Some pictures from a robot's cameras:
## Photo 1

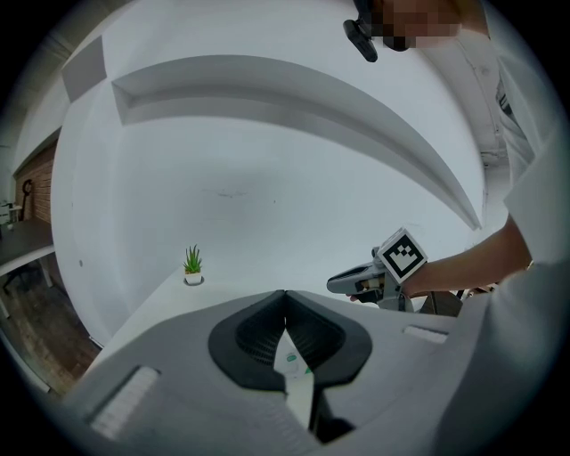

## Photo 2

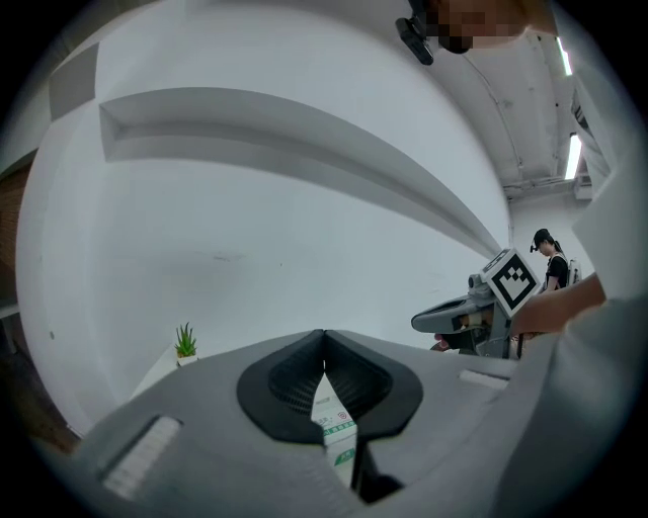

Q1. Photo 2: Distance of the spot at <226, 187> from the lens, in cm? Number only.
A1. 40.0

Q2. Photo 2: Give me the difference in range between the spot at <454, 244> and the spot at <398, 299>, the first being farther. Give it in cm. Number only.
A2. 24.6

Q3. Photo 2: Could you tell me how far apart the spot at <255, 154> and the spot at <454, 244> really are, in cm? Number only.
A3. 131.4

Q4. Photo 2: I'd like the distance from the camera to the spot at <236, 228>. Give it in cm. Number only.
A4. 41.8

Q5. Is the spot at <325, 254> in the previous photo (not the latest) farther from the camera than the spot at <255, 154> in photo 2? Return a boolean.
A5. True

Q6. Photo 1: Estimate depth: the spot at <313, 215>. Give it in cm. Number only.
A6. 52.4

